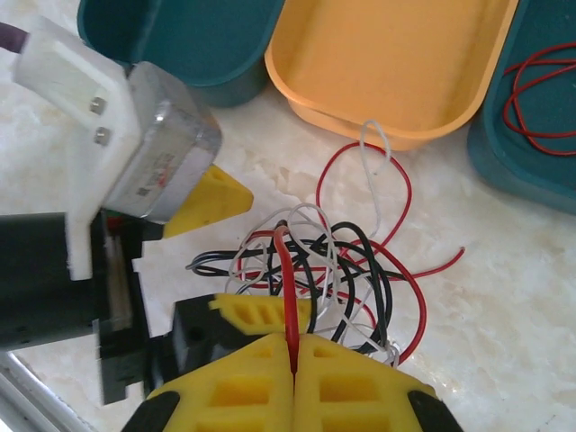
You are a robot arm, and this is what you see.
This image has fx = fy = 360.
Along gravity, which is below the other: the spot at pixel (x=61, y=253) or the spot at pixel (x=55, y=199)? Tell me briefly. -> It's the spot at pixel (x=55, y=199).
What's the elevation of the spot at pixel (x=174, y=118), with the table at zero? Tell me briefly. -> Its height is 207 mm.
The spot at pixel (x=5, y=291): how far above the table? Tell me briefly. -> Its height is 187 mm.
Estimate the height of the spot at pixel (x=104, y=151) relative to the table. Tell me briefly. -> It's 208 mm up.
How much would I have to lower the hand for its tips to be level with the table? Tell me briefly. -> The tips are 209 mm up.
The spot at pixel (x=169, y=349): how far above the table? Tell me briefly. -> It's 167 mm up.
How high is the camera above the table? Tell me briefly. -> The camera is at 306 mm.
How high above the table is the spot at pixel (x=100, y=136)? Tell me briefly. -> It's 209 mm up.
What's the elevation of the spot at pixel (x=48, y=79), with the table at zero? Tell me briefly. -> Its height is 209 mm.
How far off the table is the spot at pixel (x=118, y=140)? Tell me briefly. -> Its height is 210 mm.
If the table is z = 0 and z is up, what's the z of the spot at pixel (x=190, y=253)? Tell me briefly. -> It's 0 mm up.
